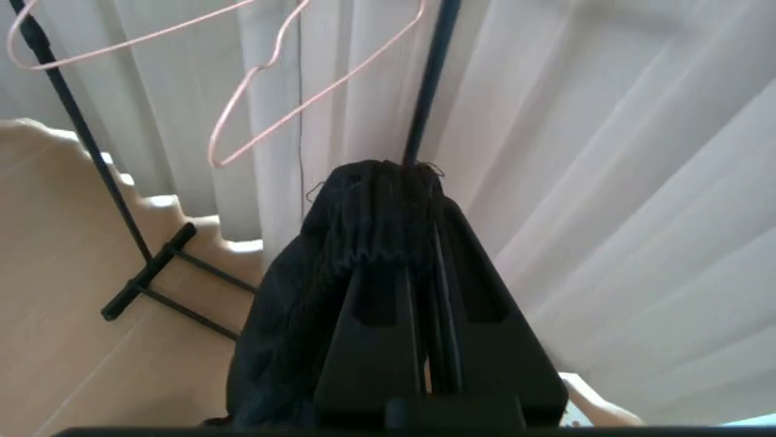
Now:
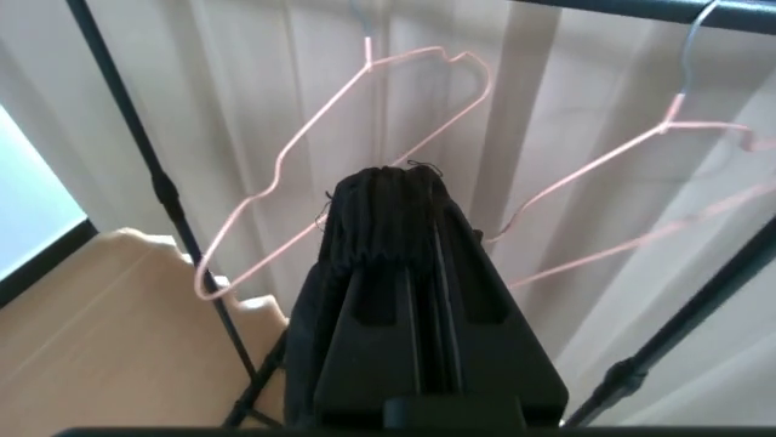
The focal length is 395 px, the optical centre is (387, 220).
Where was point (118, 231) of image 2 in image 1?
[17, 121]
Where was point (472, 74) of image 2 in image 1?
out of view
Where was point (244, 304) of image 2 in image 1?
[145, 201]
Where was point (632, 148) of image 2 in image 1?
hidden
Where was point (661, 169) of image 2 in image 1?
[454, 52]
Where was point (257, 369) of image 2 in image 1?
[154, 255]
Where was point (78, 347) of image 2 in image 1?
out of view
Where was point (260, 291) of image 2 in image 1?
[162, 190]
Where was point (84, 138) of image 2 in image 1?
out of view
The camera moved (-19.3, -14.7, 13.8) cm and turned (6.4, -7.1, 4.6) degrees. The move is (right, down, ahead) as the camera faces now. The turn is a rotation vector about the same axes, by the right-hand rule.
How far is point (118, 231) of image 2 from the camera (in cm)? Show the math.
In image 1: (17, 121)
Lens distortion: too large to triangulate
Depth ≈ 166.7 cm
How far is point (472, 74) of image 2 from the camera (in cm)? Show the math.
In image 1: out of view, so can't triangulate
Depth ≈ 56.8 cm
